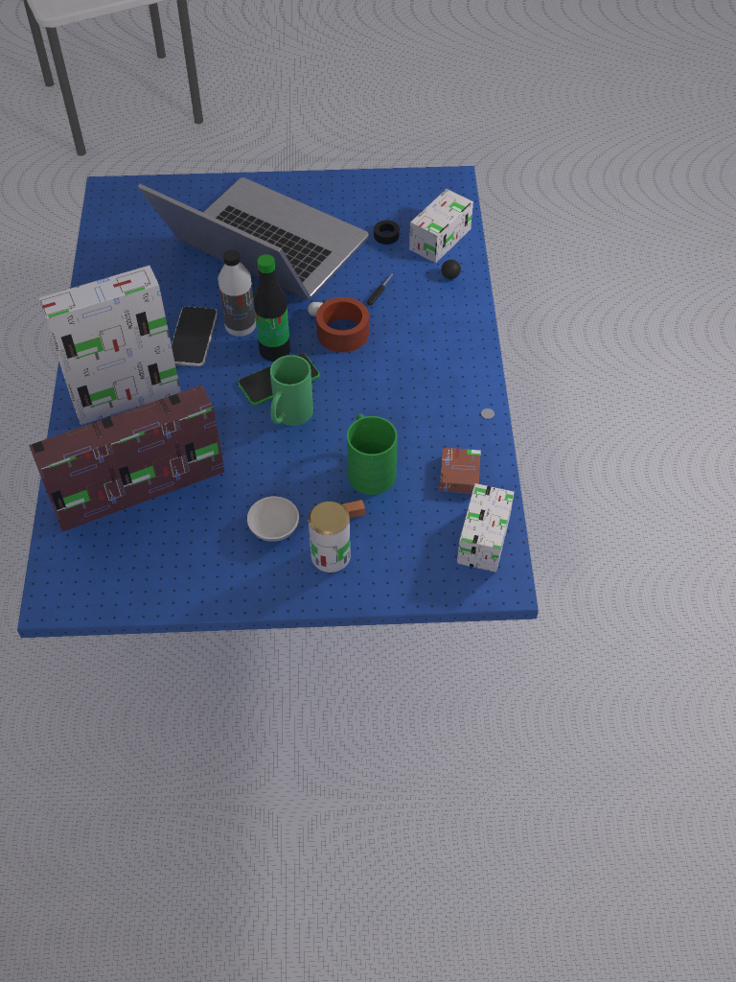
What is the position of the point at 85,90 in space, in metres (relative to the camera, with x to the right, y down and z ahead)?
(-0.912, -1.293, 3.757)

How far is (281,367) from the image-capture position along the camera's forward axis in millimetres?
2096

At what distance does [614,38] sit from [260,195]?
6.533ft

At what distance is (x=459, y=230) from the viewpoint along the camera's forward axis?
7.854 feet

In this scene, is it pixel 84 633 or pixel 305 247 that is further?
pixel 305 247

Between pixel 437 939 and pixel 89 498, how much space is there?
1.061 metres

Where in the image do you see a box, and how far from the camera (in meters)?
(485, 527), 1.910 meters

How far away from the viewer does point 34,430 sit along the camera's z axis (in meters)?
2.935

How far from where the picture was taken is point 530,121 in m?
3.658

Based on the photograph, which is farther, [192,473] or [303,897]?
[303,897]

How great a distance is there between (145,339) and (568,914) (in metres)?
1.342

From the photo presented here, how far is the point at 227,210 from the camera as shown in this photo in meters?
2.456

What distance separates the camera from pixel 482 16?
13.103 feet

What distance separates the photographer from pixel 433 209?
2363mm

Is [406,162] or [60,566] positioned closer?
[60,566]

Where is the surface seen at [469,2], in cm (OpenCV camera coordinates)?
(35.2, -169.9, 404.5)

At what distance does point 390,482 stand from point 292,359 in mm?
287

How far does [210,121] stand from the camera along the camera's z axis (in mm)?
3663
